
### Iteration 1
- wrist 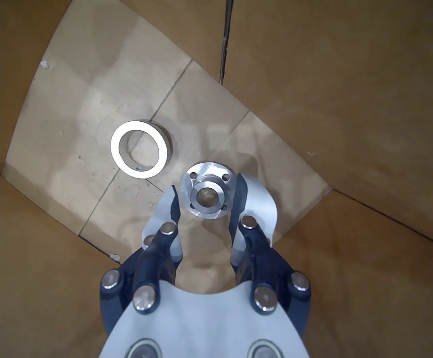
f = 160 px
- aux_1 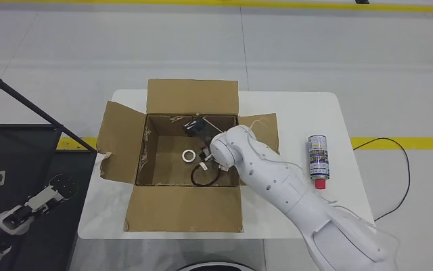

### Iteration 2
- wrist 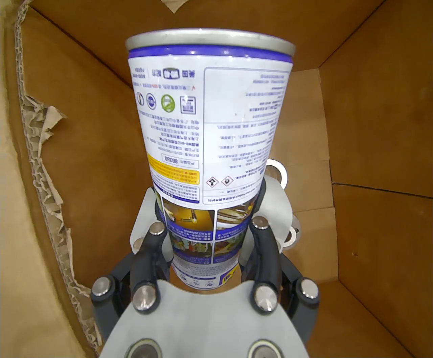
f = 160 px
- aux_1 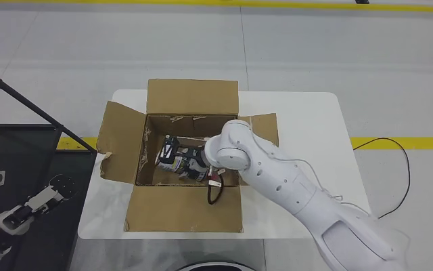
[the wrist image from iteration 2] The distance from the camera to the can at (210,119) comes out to 53 millimetres.

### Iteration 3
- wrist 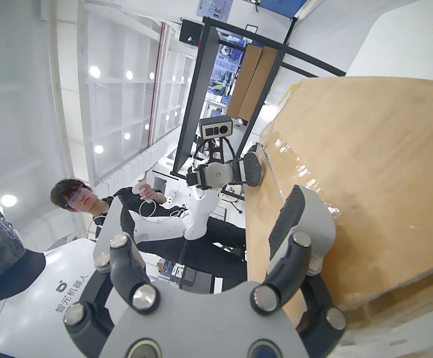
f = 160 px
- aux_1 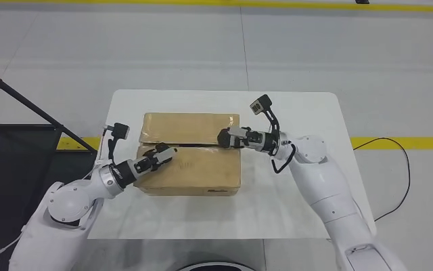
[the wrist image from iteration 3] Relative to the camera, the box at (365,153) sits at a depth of 102 millimetres.
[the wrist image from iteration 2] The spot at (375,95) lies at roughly 125 millimetres from the camera.
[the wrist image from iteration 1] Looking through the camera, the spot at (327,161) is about 109 millimetres away.
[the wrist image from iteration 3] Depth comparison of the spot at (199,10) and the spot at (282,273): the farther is the spot at (199,10).
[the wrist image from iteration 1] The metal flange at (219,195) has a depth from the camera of 152 millimetres.
